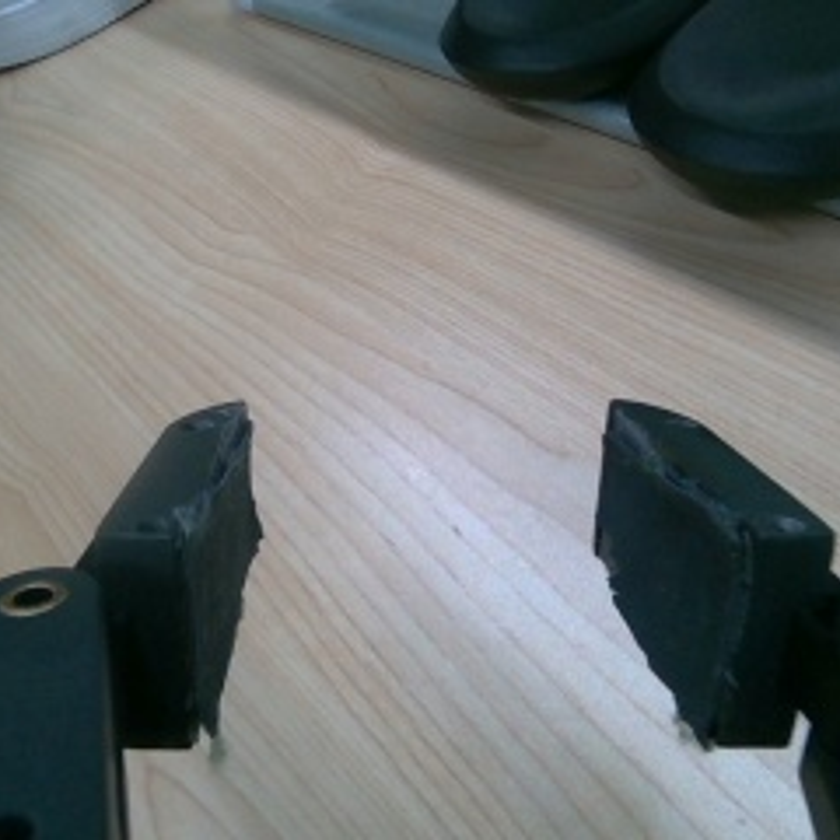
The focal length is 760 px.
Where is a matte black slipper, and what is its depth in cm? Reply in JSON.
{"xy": [530, 47], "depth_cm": 24.5}
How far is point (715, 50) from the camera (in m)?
0.216
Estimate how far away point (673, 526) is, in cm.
8.2
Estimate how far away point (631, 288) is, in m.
0.223
